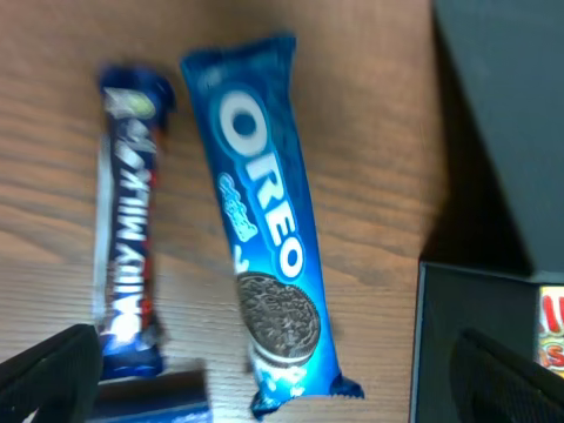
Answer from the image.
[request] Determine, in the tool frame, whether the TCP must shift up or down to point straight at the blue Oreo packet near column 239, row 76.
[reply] In the gripper's own frame, pointing straight at the blue Oreo packet near column 239, row 76 requires the gripper to move up.
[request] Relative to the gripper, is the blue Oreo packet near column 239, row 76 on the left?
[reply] yes
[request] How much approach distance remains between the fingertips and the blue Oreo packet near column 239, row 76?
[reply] The axial distance from the jaws to the blue Oreo packet near column 239, row 76 is 11.1 cm.
